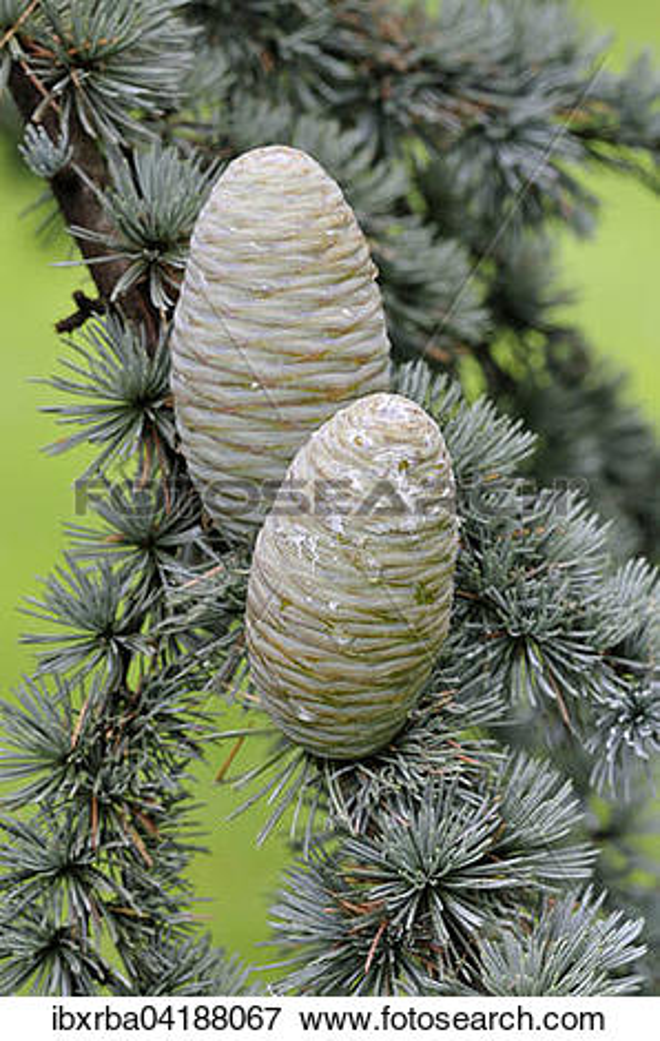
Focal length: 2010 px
**Give your best guess for how wide the upper cedar cone near x=271, y=328 is. Tell me briefly.**
Best guess: 42 mm.

**How long is the upper cedar cone near x=271, y=328 please? Tell me briefly.**
78 mm or so.

**How much distance separates the camera from the upper cedar cone near x=271, y=328? Tell me briefly.**
399 mm from the camera.

